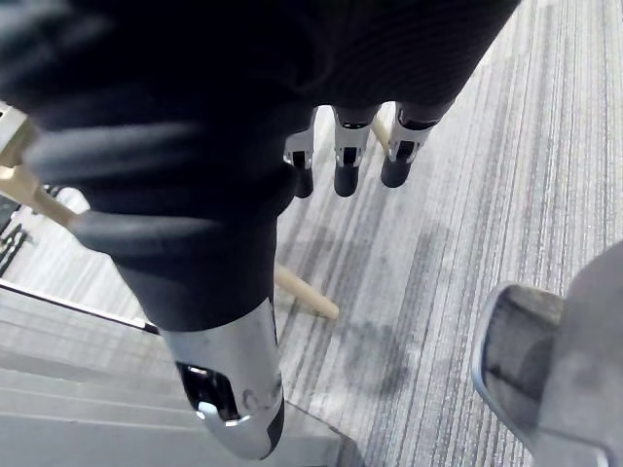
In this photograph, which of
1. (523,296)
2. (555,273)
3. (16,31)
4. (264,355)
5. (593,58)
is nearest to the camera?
(16,31)

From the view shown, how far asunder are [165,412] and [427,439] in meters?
0.272

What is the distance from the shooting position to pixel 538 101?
0.423 meters

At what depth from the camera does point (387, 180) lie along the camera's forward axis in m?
0.165

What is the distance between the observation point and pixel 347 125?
135 mm

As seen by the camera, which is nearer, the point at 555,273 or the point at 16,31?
the point at 16,31

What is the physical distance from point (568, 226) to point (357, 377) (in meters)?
0.312

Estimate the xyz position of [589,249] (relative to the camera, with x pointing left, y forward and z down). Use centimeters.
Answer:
(-30.7, 31.4, 0.6)

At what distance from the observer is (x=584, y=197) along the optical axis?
1.108ft

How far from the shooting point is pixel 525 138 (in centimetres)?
41.1

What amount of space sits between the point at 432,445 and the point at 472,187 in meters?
0.335

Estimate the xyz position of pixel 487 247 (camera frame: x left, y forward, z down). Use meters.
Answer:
(-0.233, 0.375, 0.004)

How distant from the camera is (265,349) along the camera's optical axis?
60 millimetres

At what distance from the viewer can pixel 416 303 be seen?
1.295 ft

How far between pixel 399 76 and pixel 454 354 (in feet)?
1.170

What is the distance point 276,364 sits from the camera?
6.7 cm

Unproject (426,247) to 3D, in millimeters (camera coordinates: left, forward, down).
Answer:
(-175, 422, 5)

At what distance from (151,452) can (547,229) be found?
0.449 metres

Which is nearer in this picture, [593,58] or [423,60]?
[423,60]

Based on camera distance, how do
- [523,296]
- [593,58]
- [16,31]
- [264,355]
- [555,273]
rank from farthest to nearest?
[593,58]
[555,273]
[523,296]
[264,355]
[16,31]

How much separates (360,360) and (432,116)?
0.361 metres

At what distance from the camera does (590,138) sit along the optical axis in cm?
36.2

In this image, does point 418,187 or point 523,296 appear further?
point 418,187
